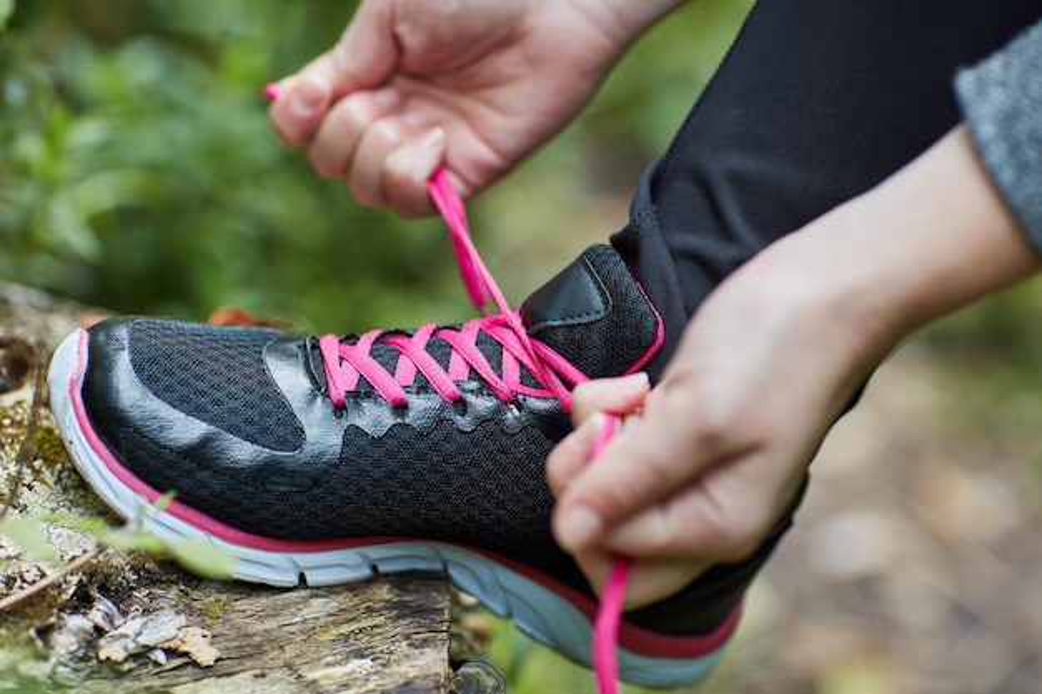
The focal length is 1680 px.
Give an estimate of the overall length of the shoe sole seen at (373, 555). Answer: Roughly 253 mm.
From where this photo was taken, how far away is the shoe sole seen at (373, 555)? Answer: Roughly 612 mm.
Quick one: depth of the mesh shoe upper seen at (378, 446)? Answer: Roughly 600 mm.
